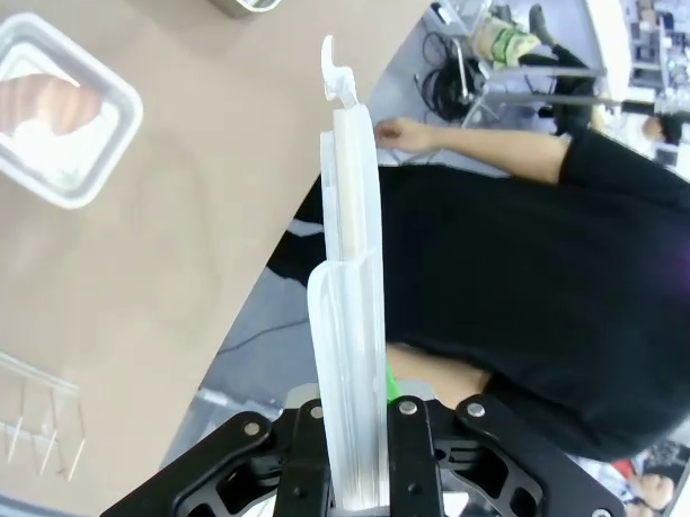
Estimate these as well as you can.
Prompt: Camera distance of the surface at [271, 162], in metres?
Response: about 0.526 m

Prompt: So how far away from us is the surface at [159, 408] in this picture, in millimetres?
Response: about 486 mm

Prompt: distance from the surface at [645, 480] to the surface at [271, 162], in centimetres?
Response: about 208.9 cm

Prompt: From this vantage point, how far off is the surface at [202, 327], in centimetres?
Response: about 50.9 cm

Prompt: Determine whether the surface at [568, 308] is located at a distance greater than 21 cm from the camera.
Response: yes

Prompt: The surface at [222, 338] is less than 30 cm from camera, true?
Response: no

